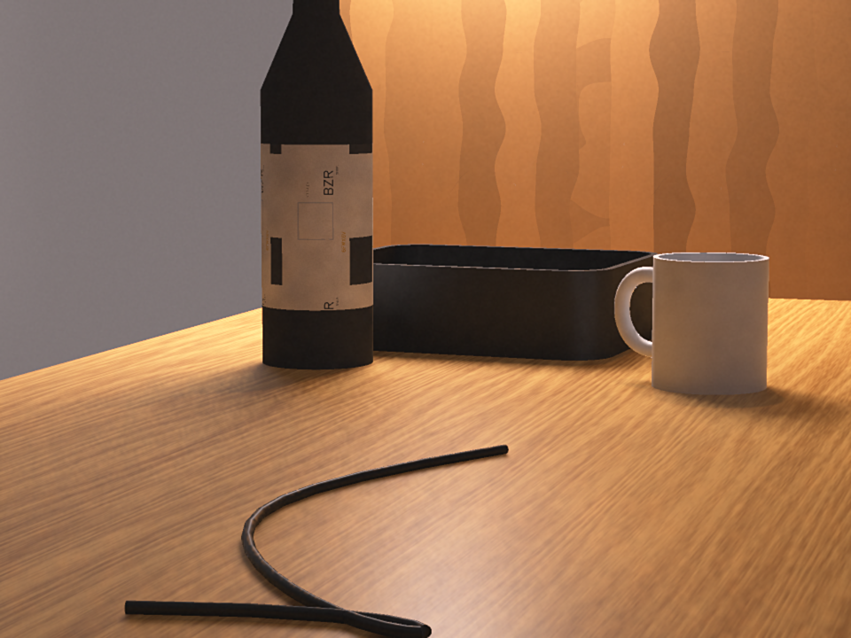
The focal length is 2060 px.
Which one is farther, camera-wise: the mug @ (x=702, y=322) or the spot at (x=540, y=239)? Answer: The spot at (x=540, y=239)
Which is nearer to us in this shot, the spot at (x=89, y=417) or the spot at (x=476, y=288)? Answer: The spot at (x=89, y=417)
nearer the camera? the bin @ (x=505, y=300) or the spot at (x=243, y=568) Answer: The spot at (x=243, y=568)
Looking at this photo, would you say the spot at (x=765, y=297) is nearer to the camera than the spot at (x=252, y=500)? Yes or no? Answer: No
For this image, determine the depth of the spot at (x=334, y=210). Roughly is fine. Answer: 1.4 m
